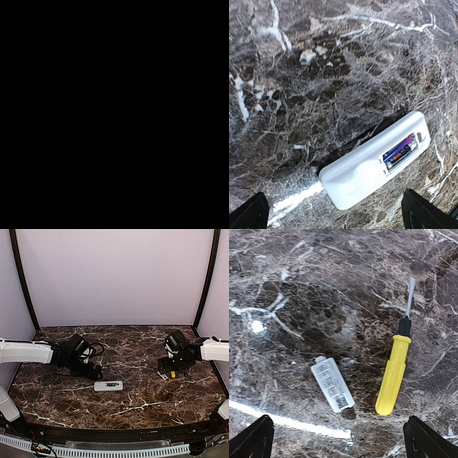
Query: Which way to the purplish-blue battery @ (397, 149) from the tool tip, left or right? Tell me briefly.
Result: My answer: right.
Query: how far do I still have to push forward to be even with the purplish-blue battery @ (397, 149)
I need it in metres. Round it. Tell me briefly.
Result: About 0.06 m.
